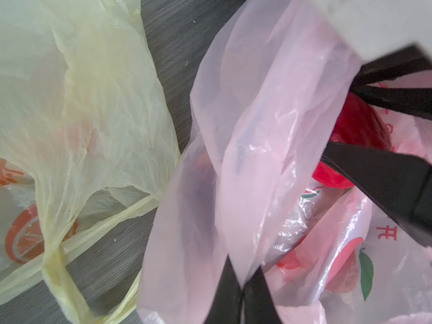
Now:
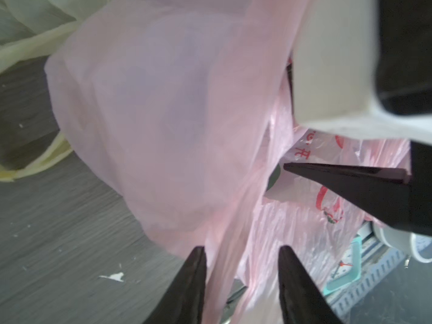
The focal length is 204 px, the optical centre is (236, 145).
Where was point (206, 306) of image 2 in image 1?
moved
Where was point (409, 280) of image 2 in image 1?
out of view
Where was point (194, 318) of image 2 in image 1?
on the gripper
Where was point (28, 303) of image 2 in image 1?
out of view
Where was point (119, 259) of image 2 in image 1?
out of view
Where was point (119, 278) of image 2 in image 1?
out of view
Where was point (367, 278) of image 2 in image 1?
out of view
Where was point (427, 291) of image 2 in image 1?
out of view
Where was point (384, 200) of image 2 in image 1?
moved
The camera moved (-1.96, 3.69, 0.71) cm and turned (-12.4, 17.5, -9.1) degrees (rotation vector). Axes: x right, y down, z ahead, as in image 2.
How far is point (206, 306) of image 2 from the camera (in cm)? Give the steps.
Match in image 1: it moved, so can't triangulate
Depth ≈ 8.1 cm
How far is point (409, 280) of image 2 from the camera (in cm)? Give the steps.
Match in image 1: out of view, so can't triangulate
Depth ≈ 35.8 cm
